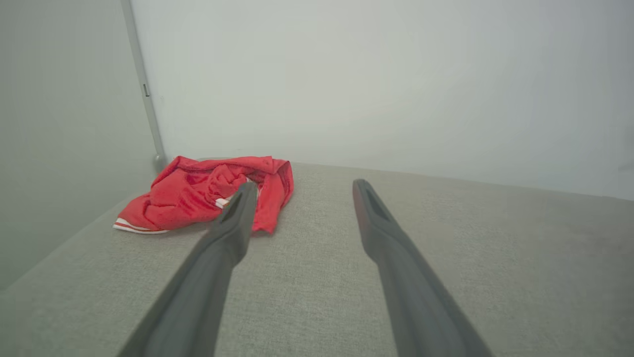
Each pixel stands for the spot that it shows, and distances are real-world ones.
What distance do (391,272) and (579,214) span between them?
0.544m

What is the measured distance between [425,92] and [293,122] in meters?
0.368

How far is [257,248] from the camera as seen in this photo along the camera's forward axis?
291 mm

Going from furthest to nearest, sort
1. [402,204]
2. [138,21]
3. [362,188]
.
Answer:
[138,21] → [402,204] → [362,188]

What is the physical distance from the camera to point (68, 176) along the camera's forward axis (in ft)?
1.747

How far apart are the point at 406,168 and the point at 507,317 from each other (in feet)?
1.731

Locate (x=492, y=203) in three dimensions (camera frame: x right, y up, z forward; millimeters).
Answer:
(302, -56, 407)

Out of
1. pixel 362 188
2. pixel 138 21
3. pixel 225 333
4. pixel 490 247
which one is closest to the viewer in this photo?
pixel 362 188

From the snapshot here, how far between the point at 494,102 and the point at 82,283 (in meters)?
0.861

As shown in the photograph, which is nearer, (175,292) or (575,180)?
(175,292)

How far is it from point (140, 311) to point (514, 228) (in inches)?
18.82

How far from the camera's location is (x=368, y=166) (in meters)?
0.738

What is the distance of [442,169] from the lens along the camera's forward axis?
712 millimetres

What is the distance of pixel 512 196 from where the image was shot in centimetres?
44.0

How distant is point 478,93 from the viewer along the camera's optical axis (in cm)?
61.4

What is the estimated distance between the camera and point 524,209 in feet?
1.300

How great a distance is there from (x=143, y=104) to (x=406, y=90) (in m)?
0.773

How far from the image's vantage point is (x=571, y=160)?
2.118 ft

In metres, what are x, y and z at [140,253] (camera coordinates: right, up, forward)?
(-0.208, -0.098, 0.281)

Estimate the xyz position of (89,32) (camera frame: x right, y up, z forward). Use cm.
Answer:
(-53.3, 32.6, 53.7)

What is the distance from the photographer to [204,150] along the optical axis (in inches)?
31.94

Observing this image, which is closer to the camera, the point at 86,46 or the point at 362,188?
the point at 362,188

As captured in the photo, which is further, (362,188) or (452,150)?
(452,150)
